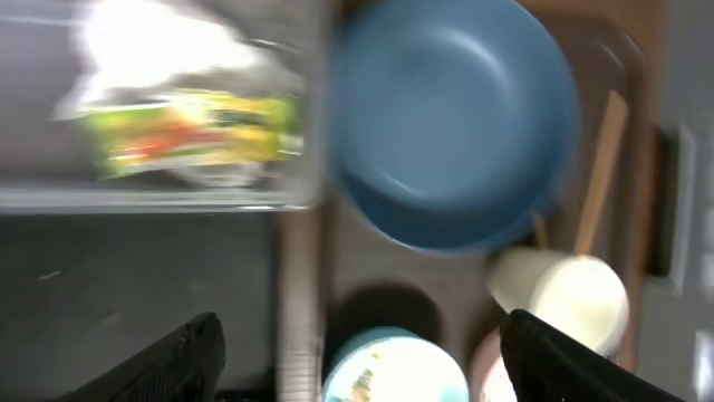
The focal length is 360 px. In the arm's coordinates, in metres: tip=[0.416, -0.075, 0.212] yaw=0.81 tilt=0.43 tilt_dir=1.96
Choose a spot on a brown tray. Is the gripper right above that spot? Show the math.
Brown tray: at (391, 285)
Where the gripper would land: (311, 224)
Offset right in the picture ≈ 0.071 m
Offset up in the picture ≈ -0.056 m
Picture right, in the arm's axes = (cos(yaw), sin(yaw)) = (cos(0.81), sin(0.81)) = (0.689, 0.724)
Picture up, in the arm's axes = (-sin(yaw), cos(yaw)) = (-0.724, 0.689)
Move = offset right * picture right + offset up * picture up = 0.071 * (0.689, 0.724) + (-0.056) * (-0.724, 0.689) = (0.089, 0.013) m
New position = tip + move = (0.416, -0.075) + (0.089, 0.013) = (0.505, -0.062) m
Length of the move = sqrt(0.089^2 + 0.013^2) = 0.090 m
Lined up (within 0.02 m)? 0.090 >= 0.02, so no
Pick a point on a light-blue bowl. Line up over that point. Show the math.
Light-blue bowl: at (457, 113)
Where the gripper would land: (311, 224)
Offset right in the picture ≈ 0.128 m
Offset up in the picture ≈ 0.097 m
Picture right, in the arm's axes = (cos(yaw), sin(yaw)) = (cos(0.81), sin(0.81)) = (0.689, 0.724)
Picture up, in the arm's axes = (-sin(yaw), cos(yaw)) = (-0.724, 0.689)
Move = offset right * picture right + offset up * picture up = 0.128 * (0.689, 0.724) + 0.097 * (-0.724, 0.689) = (0.018, 0.160) m
New position = tip + move = (0.416, -0.075) + (0.018, 0.160) = (0.434, 0.085) m
Length of the move = sqrt(0.018^2 + 0.160^2) = 0.161 m
Lined up to begin with (within 0.02 m)? 0.161 >= 0.02, so no
